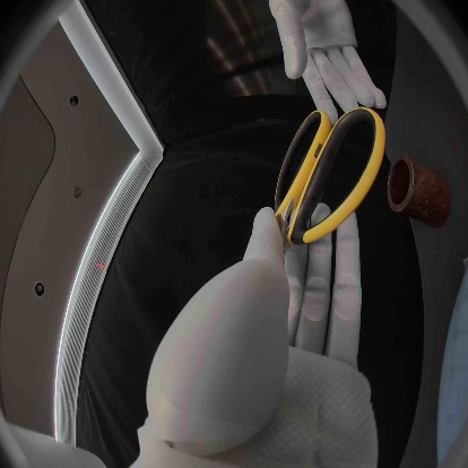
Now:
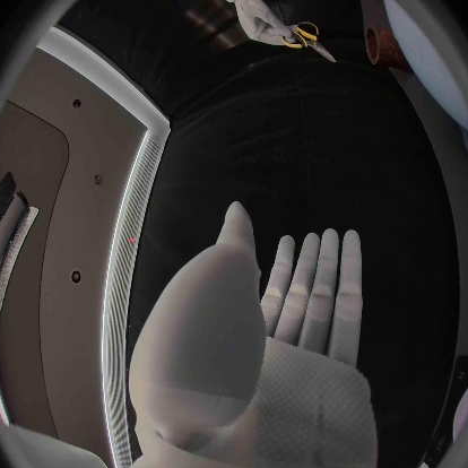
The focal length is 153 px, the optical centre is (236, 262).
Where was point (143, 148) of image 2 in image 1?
[130, 171]
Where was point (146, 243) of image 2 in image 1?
[114, 273]
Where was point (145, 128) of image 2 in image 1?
[137, 149]
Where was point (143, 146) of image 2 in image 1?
[130, 168]
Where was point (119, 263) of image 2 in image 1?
[84, 287]
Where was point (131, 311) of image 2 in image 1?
[90, 339]
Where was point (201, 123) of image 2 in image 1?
[192, 167]
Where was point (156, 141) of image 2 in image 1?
[145, 166]
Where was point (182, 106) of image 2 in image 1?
[179, 139]
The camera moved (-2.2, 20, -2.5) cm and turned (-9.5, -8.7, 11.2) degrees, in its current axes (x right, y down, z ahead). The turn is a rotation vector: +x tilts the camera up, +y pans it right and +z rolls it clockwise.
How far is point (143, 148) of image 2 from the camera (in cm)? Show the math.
Same point in image 1: (130, 171)
Lens distortion: too large to triangulate
Depth by eye ≈ 110.0 cm
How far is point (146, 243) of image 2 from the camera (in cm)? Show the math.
Same point in image 1: (114, 273)
Lens distortion: too large to triangulate
Depth by eye ≈ 112.8 cm
